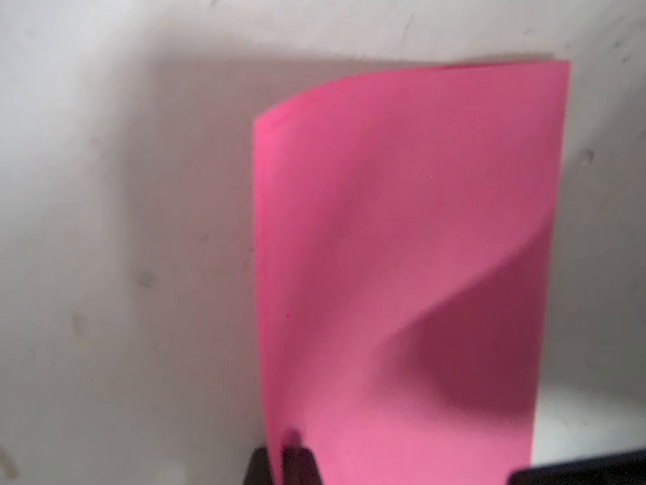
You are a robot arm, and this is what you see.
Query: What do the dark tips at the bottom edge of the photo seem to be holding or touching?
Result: They seem to be touching the lower left edge of the pink paper.
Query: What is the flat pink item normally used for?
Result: It is normally used for writing or drawing on.
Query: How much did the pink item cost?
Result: Can't tell from the photo.
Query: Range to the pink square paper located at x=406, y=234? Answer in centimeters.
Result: 8.9 centimetres.
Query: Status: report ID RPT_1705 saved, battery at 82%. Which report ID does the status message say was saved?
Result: The saved report ID is RPT_1705.
